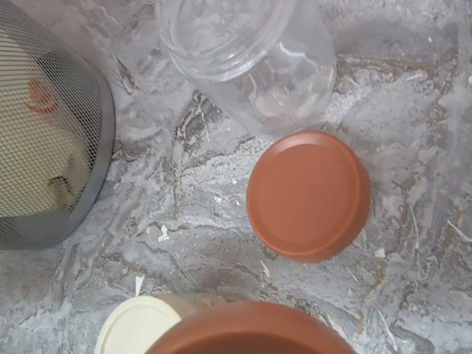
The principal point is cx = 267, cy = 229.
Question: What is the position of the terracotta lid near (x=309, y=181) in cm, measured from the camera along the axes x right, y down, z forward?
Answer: (3.8, -2.8, 23.2)

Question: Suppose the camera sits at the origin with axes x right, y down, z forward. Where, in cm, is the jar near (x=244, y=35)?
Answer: (-0.5, -9.3, 18.0)

